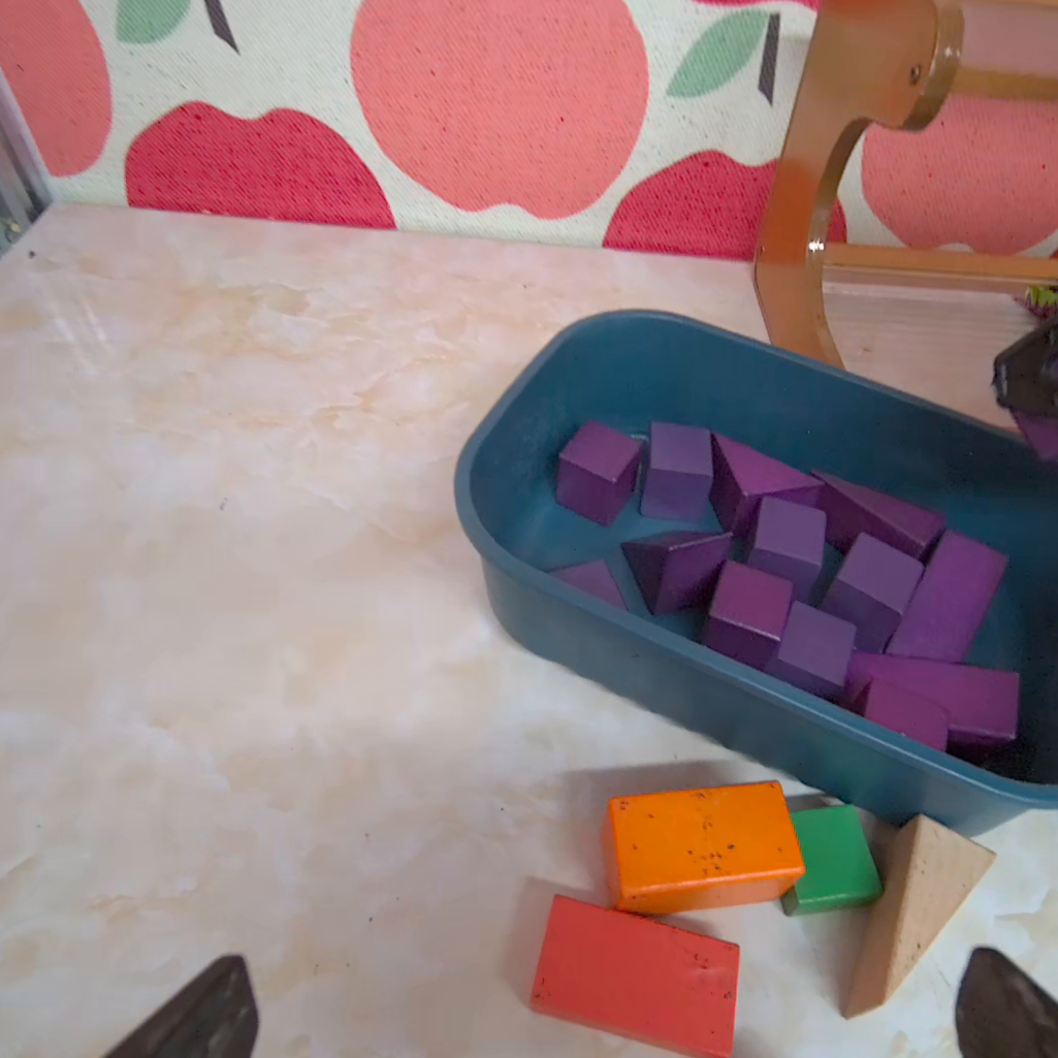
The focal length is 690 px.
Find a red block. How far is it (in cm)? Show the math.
Location: (641, 980)
Edges: (541, 952), (735, 1005)
Size in the image = sqrt((735 - 541)^2 + (1005 - 952)^2) = 201 px
True size ≈ 5.9 cm
Distance from the camera = focal length * true size / size in the image = 690 * 5.9 / 201 = 20.3 cm
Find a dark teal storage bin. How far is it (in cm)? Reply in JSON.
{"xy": [627, 369], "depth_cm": 32.5}
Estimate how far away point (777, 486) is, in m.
0.309
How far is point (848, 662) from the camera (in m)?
0.278
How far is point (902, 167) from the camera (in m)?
0.485
